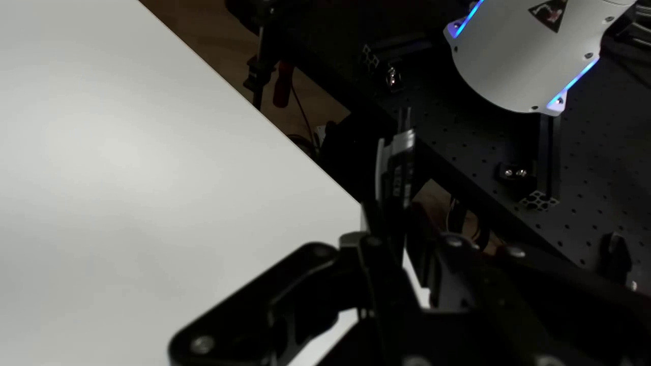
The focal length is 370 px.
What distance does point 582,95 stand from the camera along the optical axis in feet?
1.934

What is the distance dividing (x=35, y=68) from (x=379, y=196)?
448 millimetres

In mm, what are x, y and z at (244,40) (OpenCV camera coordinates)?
(-350, -613, 1580)

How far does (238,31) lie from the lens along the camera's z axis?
1.594 metres

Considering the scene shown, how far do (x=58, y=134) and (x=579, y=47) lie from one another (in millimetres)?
560

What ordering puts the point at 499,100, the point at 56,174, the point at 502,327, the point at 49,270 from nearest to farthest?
the point at 502,327 → the point at 49,270 → the point at 56,174 → the point at 499,100

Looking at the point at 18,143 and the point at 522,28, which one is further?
the point at 522,28

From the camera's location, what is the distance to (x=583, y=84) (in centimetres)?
60.7

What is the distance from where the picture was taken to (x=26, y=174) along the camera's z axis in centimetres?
35.8

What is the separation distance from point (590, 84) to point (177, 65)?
2.082 feet

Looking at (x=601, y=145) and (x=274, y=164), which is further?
(x=601, y=145)

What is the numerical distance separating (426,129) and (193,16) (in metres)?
1.460

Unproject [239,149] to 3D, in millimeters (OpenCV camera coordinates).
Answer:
(-102, -41, 431)

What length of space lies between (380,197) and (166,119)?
1.128 feet

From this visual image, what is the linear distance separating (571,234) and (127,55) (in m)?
0.573

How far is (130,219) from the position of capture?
1.188 feet

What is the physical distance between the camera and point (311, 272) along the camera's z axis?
110 mm

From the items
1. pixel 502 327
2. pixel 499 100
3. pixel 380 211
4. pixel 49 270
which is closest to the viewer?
pixel 502 327

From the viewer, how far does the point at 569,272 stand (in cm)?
11.0

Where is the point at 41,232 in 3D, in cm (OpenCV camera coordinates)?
(-25.8, 4.3, 33.7)

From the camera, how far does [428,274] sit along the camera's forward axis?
135mm

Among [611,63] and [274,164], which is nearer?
[274,164]

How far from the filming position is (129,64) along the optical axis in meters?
0.449
